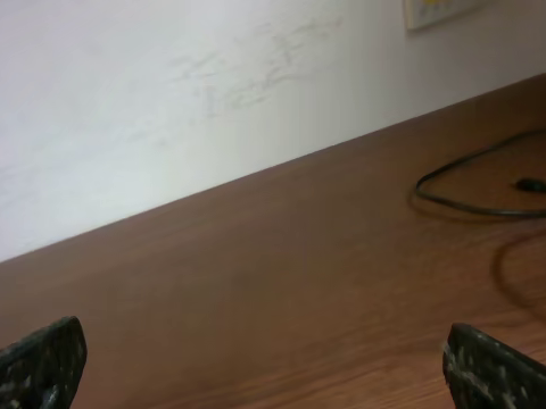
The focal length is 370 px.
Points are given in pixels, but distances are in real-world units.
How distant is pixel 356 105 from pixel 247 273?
1.177 feet

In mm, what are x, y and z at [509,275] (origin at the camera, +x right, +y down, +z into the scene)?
(193, 58, 302)

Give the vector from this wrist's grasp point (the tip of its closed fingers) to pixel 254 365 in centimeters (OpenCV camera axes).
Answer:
(-1.4, 9.7, 20.6)

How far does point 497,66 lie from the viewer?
2.043ft

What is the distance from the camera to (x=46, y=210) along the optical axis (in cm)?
60.8

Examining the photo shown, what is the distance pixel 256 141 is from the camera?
61.4 centimetres

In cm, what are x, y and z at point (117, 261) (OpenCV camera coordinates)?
(-21.7, 8.0, 51.1)

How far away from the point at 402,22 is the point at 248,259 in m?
0.43

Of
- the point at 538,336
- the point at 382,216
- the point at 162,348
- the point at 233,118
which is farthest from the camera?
the point at 233,118

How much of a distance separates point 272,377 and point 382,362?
0.08 m

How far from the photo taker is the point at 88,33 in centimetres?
50.5

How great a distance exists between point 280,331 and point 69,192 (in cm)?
45.9

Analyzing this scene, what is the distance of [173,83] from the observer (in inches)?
21.72

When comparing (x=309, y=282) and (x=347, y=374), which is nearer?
(x=347, y=374)

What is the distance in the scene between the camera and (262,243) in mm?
447

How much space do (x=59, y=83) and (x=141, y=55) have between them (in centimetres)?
12.6

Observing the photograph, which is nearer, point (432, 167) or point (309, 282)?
point (309, 282)

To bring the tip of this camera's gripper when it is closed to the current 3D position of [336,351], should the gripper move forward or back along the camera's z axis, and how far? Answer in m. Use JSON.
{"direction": "forward", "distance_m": 0.194}

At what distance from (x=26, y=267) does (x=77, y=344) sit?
0.61 m

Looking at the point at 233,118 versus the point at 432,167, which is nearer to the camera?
the point at 432,167

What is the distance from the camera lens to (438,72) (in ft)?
2.00

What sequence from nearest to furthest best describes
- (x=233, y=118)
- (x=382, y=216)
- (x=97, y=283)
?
(x=382, y=216)
(x=97, y=283)
(x=233, y=118)

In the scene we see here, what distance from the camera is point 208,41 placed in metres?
0.53

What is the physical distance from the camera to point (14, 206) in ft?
1.96

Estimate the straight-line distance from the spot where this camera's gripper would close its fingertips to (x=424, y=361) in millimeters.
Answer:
213

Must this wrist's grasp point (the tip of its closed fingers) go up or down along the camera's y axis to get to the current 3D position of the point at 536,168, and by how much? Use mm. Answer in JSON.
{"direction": "up", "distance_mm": 75}

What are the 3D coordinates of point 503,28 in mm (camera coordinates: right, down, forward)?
(372, -284, 595)
